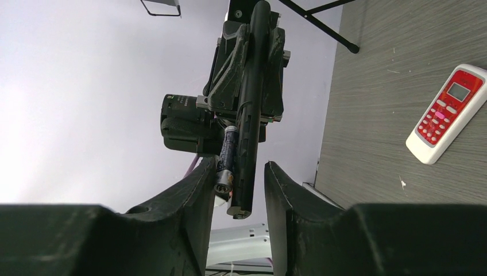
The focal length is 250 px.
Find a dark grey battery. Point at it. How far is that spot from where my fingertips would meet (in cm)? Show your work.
Where the fingertips would meet: at (239, 167), depth ≈ 14.9 cm
Dark grey battery: at (225, 164), depth ≈ 13.4 cm
Ahead = object depth − fingertip depth = 13.4 − 14.9 = -1.5 cm
Right of the fingertips ≈ -0.7 cm
Down from the fingertips ≈ -0.3 cm
Distance = √(ahead² + right² + down²) = √((-1.5)² + (-0.7)² + (-0.3)²) = 1.7 cm
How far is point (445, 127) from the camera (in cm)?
32.2
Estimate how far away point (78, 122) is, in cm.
70.3
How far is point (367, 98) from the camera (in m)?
0.525
